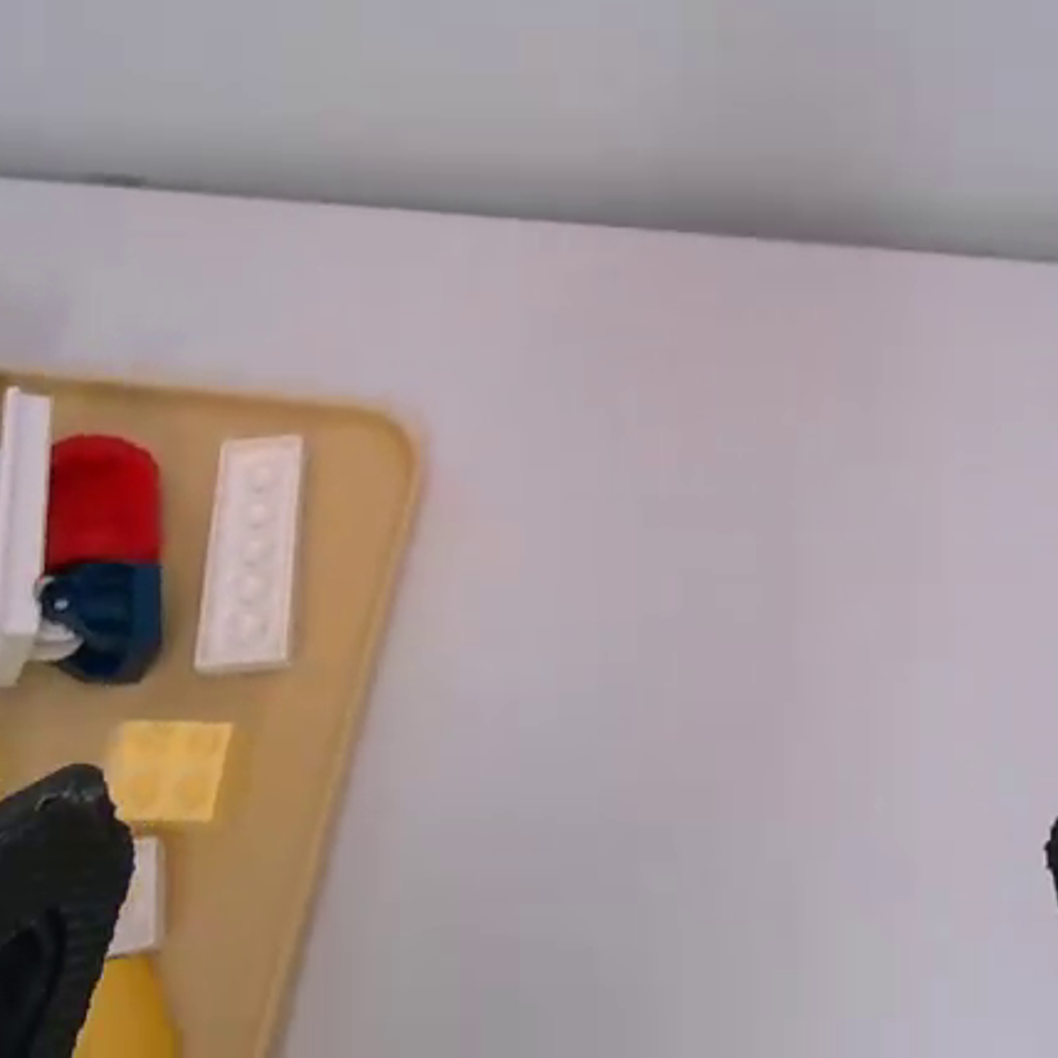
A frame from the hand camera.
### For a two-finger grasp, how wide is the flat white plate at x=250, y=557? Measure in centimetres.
~3.5 cm

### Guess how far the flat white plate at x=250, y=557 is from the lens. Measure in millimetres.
~360 mm

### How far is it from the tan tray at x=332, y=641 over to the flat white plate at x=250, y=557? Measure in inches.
~1.8 in

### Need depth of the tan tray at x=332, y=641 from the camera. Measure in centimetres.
~35.0 cm

